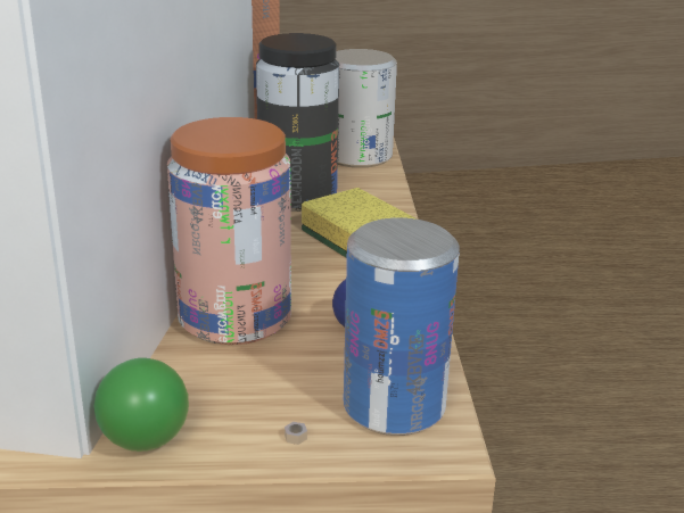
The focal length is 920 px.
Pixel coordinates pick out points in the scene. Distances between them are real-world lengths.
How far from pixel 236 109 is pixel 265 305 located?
236mm

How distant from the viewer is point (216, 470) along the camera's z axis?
53.6 cm

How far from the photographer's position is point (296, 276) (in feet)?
2.462

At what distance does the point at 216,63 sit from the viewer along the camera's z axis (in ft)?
2.422

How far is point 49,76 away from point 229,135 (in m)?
0.180

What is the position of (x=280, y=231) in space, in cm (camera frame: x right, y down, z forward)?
(-4.2, -1.7, 63.2)

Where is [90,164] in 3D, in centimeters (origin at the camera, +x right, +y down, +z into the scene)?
(-14.0, -5.1, 51.1)

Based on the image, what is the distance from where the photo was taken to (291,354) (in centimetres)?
64.8

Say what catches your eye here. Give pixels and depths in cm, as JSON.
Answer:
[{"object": "nut", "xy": [296, 432], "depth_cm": 56.8}, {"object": "can", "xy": [365, 107], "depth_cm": 93.6}, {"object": "jar", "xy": [302, 108], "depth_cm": 81.5}]

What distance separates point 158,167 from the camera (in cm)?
62.3

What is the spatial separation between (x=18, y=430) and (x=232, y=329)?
6.37 inches

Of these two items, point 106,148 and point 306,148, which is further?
point 306,148

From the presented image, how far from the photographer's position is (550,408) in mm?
2180

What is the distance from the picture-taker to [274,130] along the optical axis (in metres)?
0.632

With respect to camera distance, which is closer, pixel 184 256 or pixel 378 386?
pixel 378 386

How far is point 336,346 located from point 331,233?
0.511 feet

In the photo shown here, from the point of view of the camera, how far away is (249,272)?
2.057 feet
